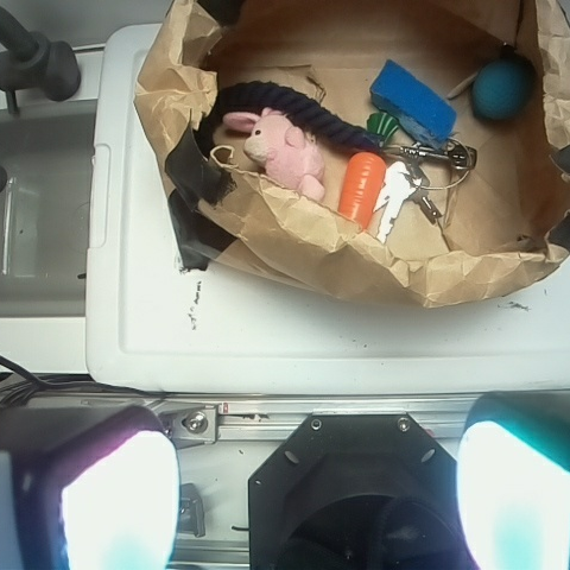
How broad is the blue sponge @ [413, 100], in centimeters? 3.4 cm.
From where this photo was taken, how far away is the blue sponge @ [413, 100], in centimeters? 27.9 cm.
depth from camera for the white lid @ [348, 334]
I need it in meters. 0.284 m.
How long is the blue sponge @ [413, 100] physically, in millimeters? 68 mm.
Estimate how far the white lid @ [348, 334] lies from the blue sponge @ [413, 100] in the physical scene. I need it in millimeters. 176 mm.
